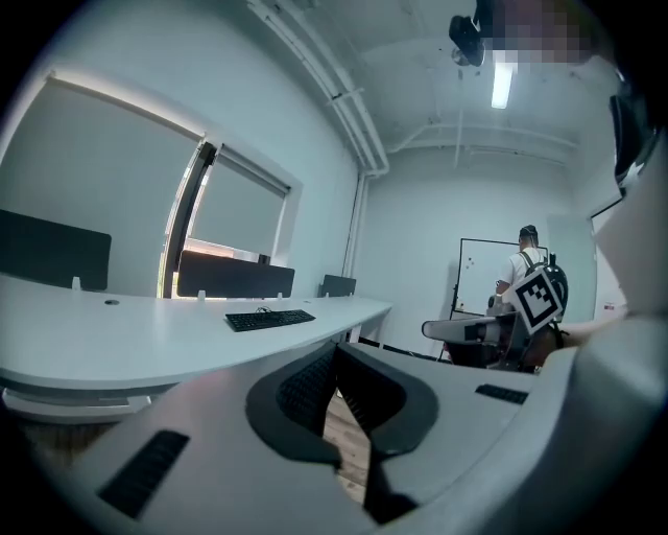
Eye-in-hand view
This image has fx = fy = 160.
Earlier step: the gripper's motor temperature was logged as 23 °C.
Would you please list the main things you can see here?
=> I can see a white desk, a keyboard, dark desk dividers, windows with shades, a whiteboard, a person with a backpack, a black-and-white square marker, ceiling pipes, a light and a gripper.
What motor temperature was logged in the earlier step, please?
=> 23 °C
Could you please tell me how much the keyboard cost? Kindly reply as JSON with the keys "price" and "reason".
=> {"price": null, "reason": "The photo does not show what the keyboard cost, so I can't tell."}
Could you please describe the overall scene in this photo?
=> This is a wide, fisheye view of a pale-walled office with a long white desk along a wall with windows and shades. Part of a gripper fills the foreground, and a person wearing a backpack stands near a whiteboard at the far end. Pipes run along the wall and ceiling, where a bright light is on.
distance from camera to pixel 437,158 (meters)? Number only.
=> 1.95
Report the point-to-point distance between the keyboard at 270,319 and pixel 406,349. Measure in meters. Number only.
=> 2.07
